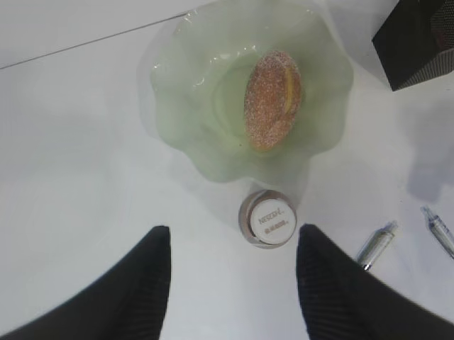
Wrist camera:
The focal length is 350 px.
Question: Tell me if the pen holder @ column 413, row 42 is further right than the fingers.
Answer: yep

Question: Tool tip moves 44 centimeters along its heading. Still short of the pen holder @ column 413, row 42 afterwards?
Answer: nope

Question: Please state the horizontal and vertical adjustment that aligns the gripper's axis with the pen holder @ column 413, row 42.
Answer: 18.2 centimeters right and 5.5 centimeters up

